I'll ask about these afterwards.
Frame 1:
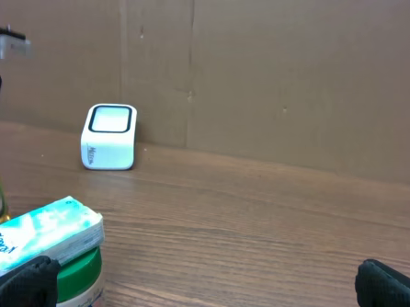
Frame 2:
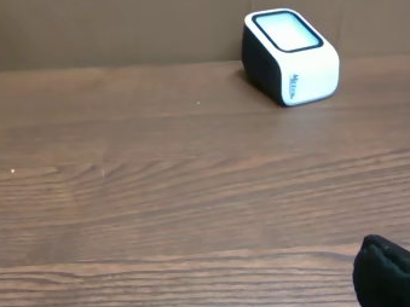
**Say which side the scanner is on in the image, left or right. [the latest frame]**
Right

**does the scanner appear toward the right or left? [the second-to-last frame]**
Left

